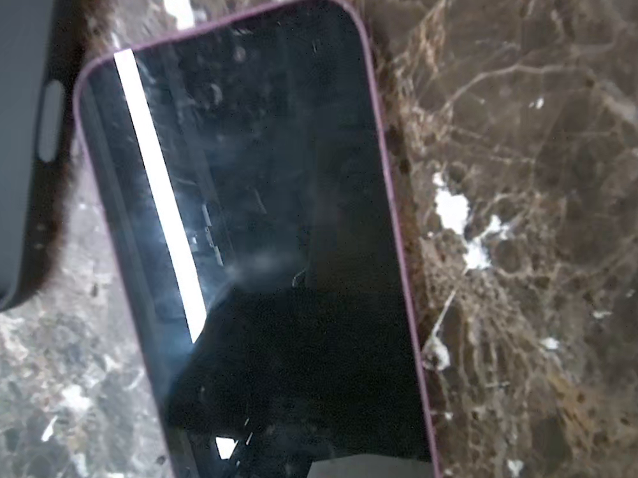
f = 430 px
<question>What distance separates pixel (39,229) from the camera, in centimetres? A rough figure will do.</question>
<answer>11 centimetres.</answer>
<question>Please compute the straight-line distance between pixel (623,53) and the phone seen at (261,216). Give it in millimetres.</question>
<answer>90 millimetres.</answer>
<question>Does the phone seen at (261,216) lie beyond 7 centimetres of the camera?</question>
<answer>Yes.</answer>
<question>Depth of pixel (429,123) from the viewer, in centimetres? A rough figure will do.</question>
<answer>11 centimetres.</answer>
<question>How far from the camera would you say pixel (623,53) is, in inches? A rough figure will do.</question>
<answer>4 inches.</answer>
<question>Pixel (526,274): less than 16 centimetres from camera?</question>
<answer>Yes.</answer>
